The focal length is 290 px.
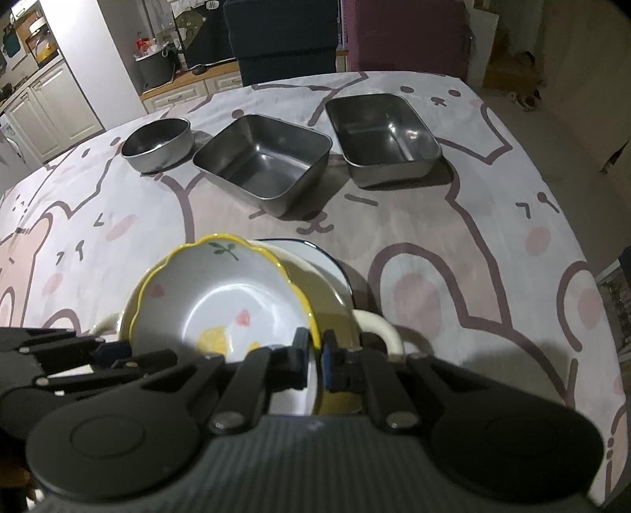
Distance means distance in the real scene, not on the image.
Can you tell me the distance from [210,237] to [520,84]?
2811 mm

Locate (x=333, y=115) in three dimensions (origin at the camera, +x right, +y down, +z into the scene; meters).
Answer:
(0.022, -0.186, 0.323)

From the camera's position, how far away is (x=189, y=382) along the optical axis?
69 millimetres

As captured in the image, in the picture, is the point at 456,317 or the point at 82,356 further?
the point at 456,317

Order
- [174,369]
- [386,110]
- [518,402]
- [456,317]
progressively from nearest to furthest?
[518,402], [174,369], [456,317], [386,110]

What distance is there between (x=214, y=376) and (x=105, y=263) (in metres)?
0.317

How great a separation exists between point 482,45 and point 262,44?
5.741 ft

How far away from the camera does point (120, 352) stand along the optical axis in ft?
0.540

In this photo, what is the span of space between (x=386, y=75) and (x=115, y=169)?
48.6 centimetres

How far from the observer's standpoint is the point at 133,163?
0.327 metres

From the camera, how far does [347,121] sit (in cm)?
34.0

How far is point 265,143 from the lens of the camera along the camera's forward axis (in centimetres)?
33.8

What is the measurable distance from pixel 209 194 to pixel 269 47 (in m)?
0.874

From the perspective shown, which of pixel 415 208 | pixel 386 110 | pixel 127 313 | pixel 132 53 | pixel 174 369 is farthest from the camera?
pixel 132 53

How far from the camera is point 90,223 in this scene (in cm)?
32.6

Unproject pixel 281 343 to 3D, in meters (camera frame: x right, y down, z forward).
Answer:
(-0.020, 0.043, 0.164)

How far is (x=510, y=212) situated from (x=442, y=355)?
188mm

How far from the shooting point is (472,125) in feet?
1.158

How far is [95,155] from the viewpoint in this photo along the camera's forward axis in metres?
0.409

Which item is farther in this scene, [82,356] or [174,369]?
[82,356]

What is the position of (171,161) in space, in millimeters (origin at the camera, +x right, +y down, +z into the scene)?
(-196, -145, 346)

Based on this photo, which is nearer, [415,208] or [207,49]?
[415,208]

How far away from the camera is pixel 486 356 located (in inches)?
8.42
